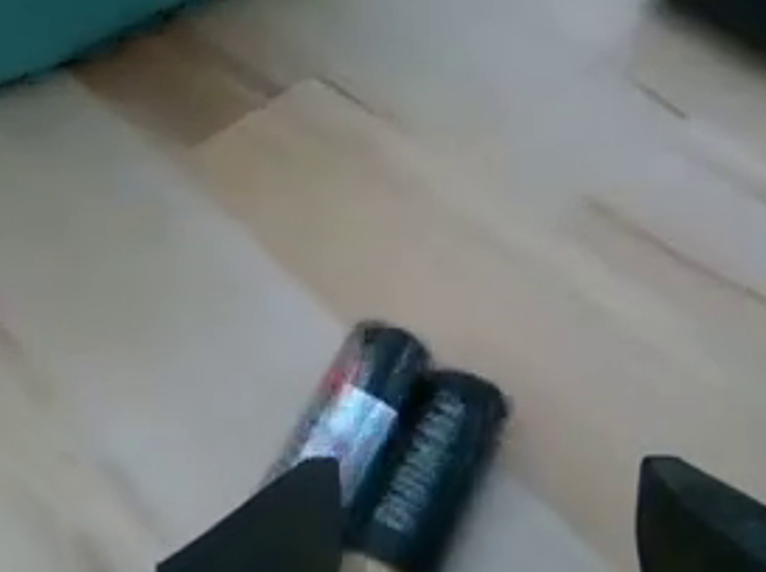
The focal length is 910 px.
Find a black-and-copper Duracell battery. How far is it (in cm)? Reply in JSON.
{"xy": [439, 455], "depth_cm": 13.0}
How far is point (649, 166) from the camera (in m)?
0.18
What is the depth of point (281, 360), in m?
0.15
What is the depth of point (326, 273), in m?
0.17
